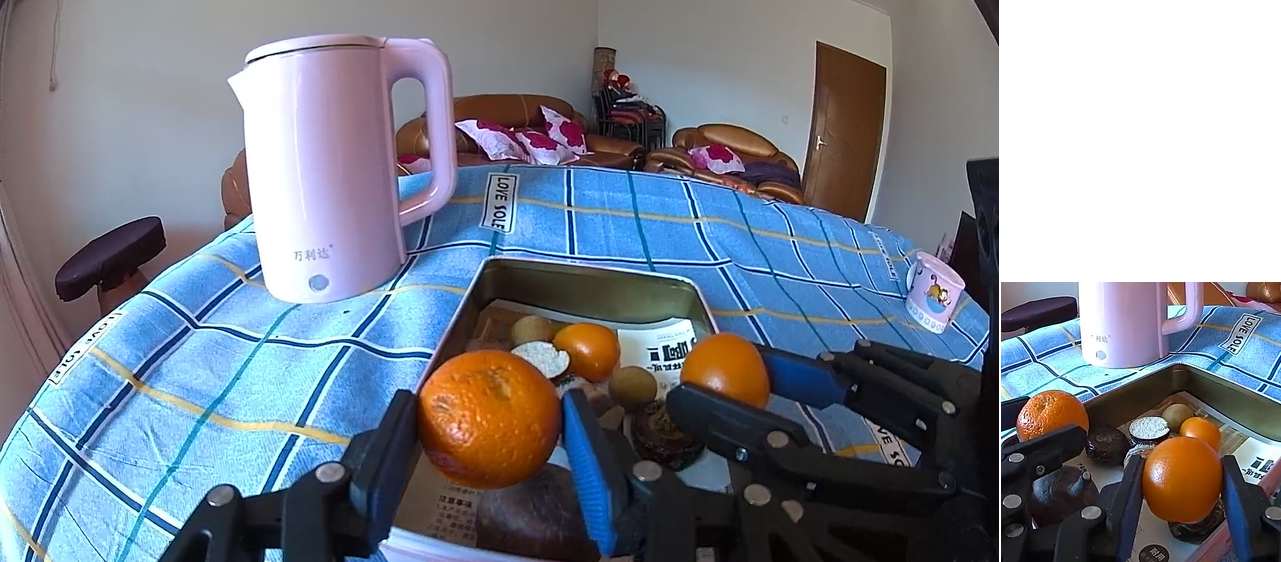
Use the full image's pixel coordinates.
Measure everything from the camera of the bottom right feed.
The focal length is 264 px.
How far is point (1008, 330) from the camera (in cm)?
145.3
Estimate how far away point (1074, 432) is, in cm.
13.1
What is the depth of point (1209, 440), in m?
0.204
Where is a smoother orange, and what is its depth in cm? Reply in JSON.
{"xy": [1182, 479], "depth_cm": 10.2}
